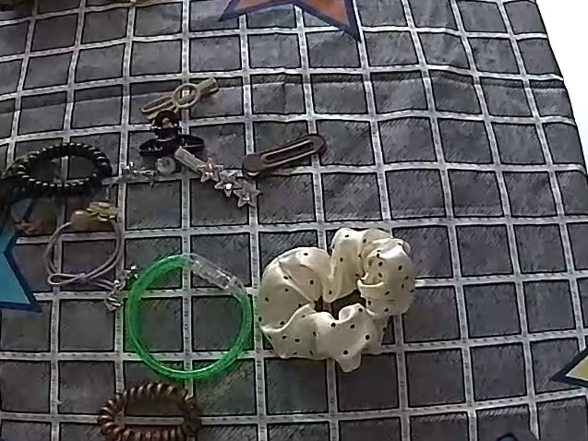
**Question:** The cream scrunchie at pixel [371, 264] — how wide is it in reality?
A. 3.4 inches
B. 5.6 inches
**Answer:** A. 3.4 inches

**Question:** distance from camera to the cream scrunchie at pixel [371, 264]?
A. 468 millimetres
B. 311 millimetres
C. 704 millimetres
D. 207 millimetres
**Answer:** B. 311 millimetres

